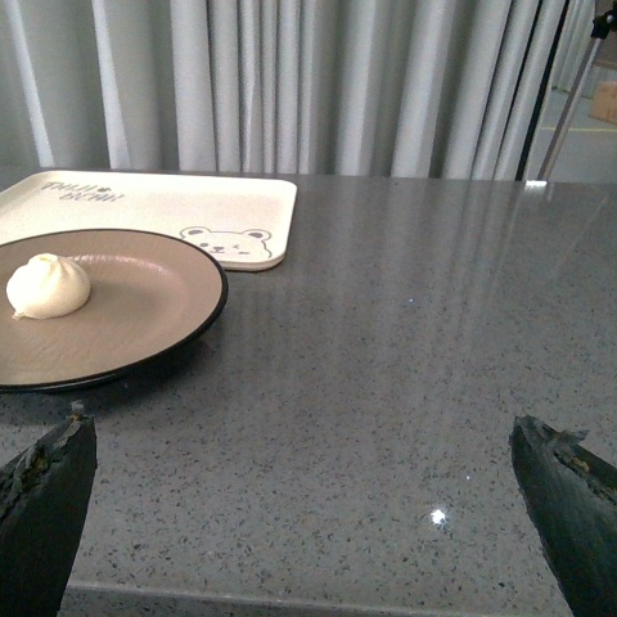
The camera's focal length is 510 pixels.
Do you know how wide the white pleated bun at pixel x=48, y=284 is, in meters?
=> 0.058 m
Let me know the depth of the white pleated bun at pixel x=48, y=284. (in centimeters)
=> 36.4 cm
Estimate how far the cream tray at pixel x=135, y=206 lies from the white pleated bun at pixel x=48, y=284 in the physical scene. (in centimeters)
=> 31.1 cm
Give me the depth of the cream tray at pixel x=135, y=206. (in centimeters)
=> 65.2 cm
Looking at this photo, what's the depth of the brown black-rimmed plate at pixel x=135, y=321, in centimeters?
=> 37.4 cm
